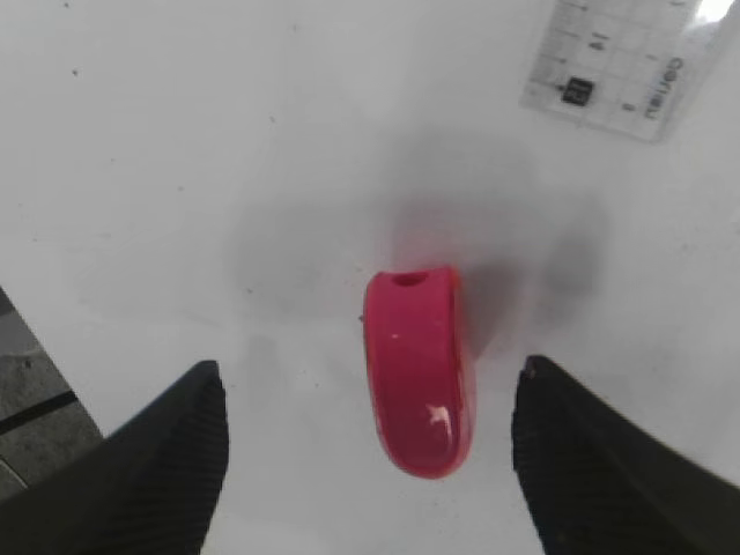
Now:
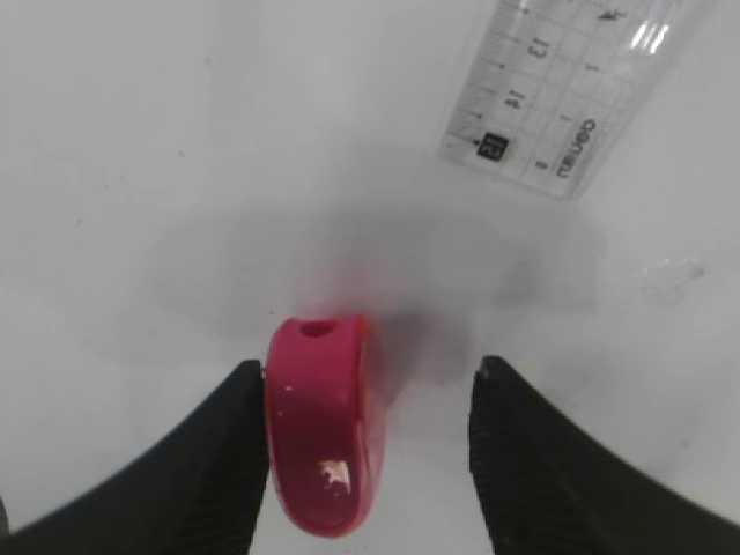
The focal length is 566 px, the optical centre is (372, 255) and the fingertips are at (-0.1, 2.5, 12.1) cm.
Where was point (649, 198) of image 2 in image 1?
out of view
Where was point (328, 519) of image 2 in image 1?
[430, 462]
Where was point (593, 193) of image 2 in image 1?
[684, 134]
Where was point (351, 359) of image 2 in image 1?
[446, 306]
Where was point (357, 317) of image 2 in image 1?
[446, 268]
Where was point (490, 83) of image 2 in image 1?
[573, 27]
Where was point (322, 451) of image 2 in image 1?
[421, 397]
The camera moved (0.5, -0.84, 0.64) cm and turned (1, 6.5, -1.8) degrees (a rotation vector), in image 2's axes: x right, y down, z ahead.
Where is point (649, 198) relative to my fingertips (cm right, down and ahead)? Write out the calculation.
In image 1: out of view, so can't triangulate
Estimated depth ≈ 11.9 cm
Right of the camera = (x − centre x) × depth ÷ focal length = (649 − 372) × 11.9 ÷ 566 = 5.8 cm
Down from the camera = (y − centre y) × depth ÷ focal length = (198 − 255) × 11.9 ÷ 566 = -1.2 cm
Offset = (right, down, depth) − fingertips = (5.8, -1.2, 11.9) − (-0.1, 2.5, 12.1) = (5.9, -3.7, -0.2) cm
Between the fingers? no
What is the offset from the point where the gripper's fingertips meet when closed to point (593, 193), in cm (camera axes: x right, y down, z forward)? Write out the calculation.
In image 1: (684, 134)
Lens distortion: small
Corrected for the turn = (684, 134) rotated by (-1, -6.5, 1.8) degrees = (607, 159)
Parallax in y = 159 − 193 = -34 px
Pixels from centre = 159 − 255 = -96 px
Depth = (focal length × move down − pixels from centre × move ahead) ÷ parallax = (566 × (-0.84) − (-96) × 0.64) ÷ (-34) = (-475.44 − (-61.44)) ÷ (-34) = -414 ÷ (-34) = 12.2 cm
Right of the camera = (x − centre x) × depth ÷ focal length = (593 − 372) × 12.2 ÷ 566 = 4.8 cm
Down from the camera = (y − centre y) × depth ÷ focal length = (193 − 255) × 12.2 ÷ 566 = -1.3 cm
Offset = (right, down, depth) − fingertips = (4.8, -1.3, 12.2) − (-0.1, 2.5, 12.1) = (4.9, -3.8, 0.1) cm
Between the fingers? no
